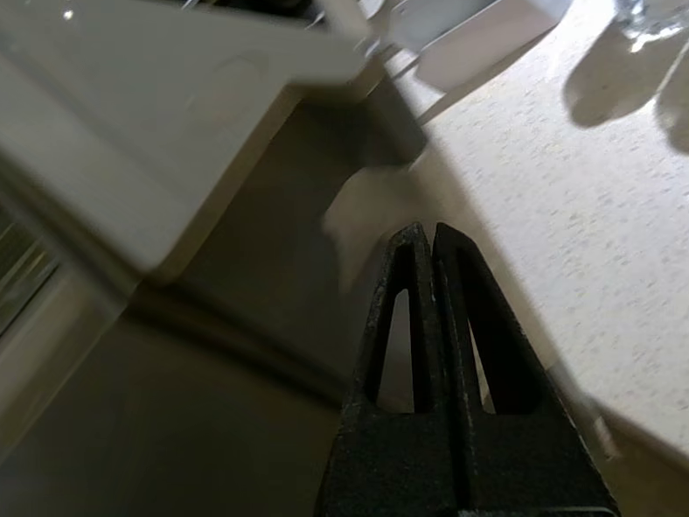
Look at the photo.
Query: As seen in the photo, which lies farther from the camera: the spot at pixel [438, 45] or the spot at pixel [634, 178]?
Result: spot at pixel [438, 45]
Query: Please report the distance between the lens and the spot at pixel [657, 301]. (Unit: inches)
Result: 14.0
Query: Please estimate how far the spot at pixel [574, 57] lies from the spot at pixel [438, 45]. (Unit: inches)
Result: 4.8
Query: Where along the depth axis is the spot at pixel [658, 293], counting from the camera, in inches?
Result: 14.1
